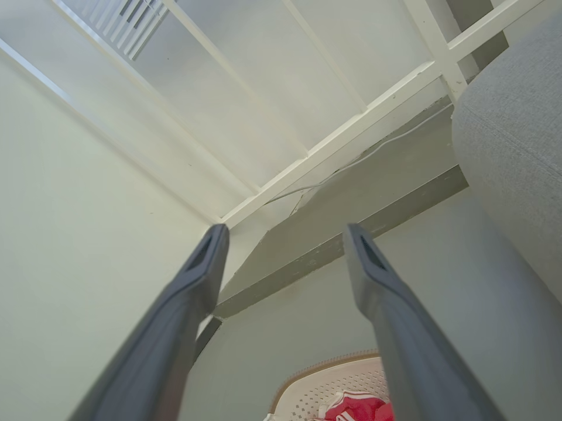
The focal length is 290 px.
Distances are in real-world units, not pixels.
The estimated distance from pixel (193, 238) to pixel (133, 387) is 37.6 inches.
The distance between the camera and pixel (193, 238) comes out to 38.2 inches.
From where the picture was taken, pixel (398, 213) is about 28.6 inches away.
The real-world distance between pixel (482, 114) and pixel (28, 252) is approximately 40.7 inches.
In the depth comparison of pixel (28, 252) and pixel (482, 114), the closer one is pixel (482, 114).
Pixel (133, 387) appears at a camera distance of 2.1 inches.
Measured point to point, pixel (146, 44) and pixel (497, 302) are 42.4 inches apart.
